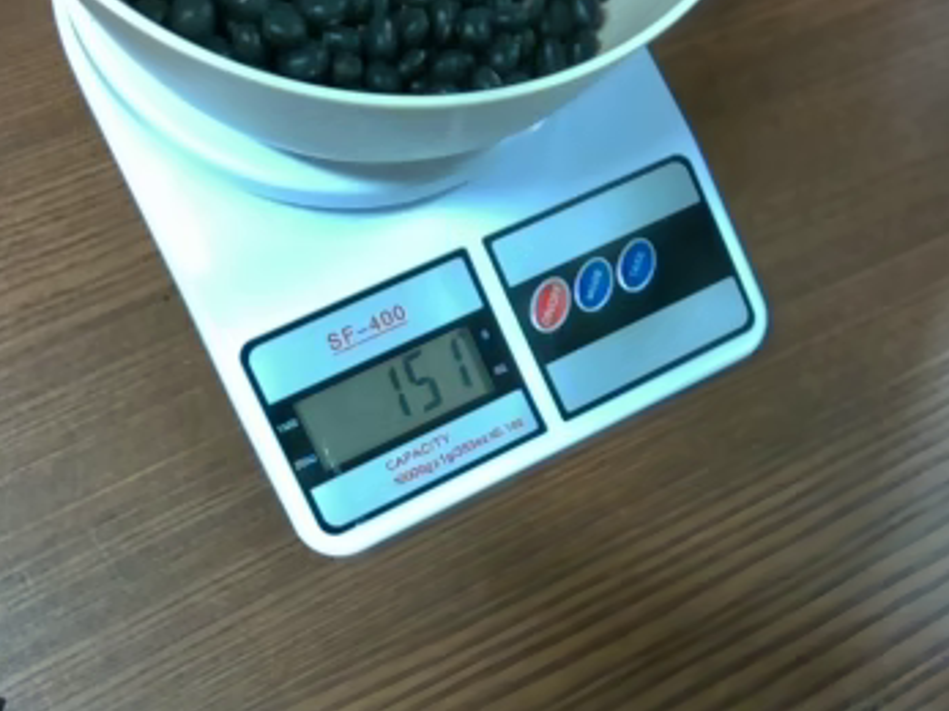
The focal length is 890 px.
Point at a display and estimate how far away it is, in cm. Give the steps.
Pixel: (419, 384)
Opposite edges: (312, 438), (480, 354)
Apparent size = sqrt((480 - 312)^2 + (438 - 354)^2) = 188 px
Actual size: about 5.1 cm
Distance from the camera = focal length * actual size / apparent size = 890 * 5.1 / 188 = 24.1 cm
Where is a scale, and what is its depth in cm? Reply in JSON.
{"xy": [460, 307], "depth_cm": 24.3}
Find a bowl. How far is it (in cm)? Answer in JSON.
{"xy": [340, 124], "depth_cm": 16.8}
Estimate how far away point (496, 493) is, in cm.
26.0
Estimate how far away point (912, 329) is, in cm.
29.1
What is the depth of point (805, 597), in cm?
27.4
